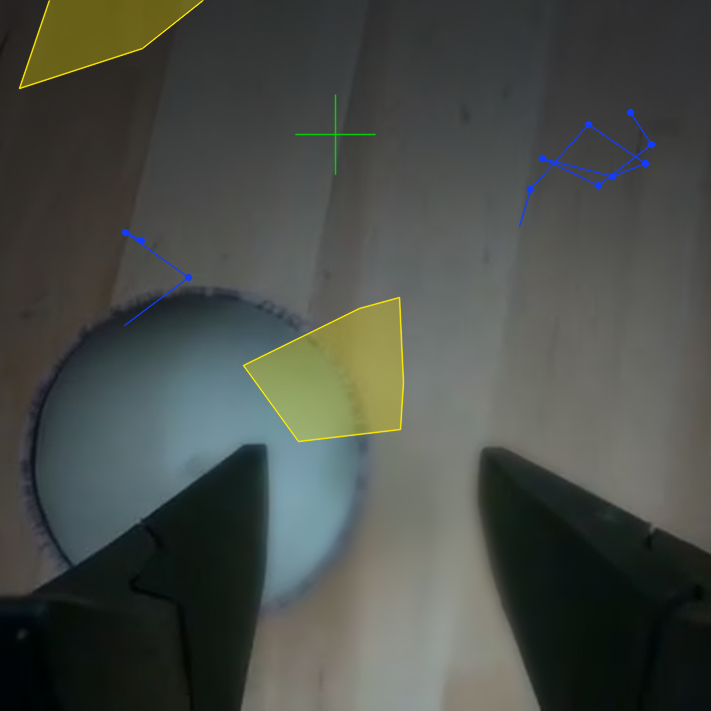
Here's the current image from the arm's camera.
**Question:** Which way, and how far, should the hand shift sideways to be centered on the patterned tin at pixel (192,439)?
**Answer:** left by 3.2 cm

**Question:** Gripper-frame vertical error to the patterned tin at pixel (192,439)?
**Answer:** up by 0.5 cm

